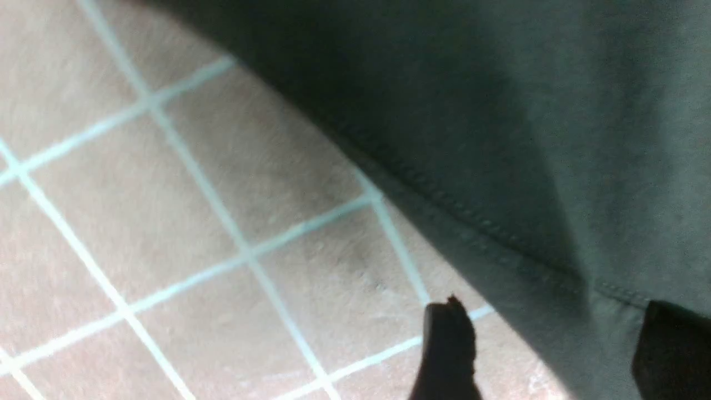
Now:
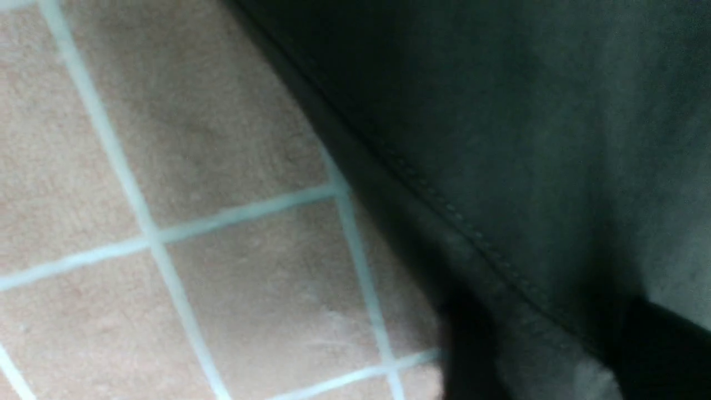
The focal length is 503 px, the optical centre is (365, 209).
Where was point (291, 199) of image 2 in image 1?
[339, 210]
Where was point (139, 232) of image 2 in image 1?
[237, 251]
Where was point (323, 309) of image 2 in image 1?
[379, 288]
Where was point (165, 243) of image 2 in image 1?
[256, 256]
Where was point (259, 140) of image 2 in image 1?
[309, 172]
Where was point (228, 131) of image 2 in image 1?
[286, 170]
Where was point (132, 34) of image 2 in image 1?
[211, 116]
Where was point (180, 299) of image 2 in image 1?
[273, 295]
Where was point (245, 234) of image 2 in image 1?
[311, 241]
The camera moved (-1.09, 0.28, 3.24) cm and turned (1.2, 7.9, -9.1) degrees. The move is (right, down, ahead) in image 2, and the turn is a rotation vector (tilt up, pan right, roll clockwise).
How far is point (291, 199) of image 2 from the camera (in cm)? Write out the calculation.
In image 1: (339, 210)
Lens distortion: small
Without the rotation = (339, 210) rotated by (-1.2, -7.9, 9.1) degrees = (268, 211)
Disparity in x = 268 − 291 = -23 px
Pixels from centre = 268 − 365 = -97 px
Depth = (focal length × move right − pixels from centre × move ahead) ÷ disparity = (503 × (-1.09) − (-97) × 3.24) ÷ (-23) = (-548.27 − (-314.28)) ÷ (-23) = -233.99 ÷ (-23) = 10.2 cm
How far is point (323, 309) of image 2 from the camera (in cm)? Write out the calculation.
In image 1: (379, 288)
Lens distortion: small
Without the rotation = (379, 288) rotated by (-1.2, -7.9, 9.1) degrees = (296, 295)
Disparity in x = 296 − 323 = -27 px
Pixels from centre = 296 − 365 = -69 px
Depth = (focal length × move right − pixels from centre × move ahead) ÷ disparity = (503 × (-1.09) − (-69) × 3.24) ÷ (-27) = (-548.27 − (-223.56)) ÷ (-27) = -324.71 ÷ (-27) = 12.0 cm
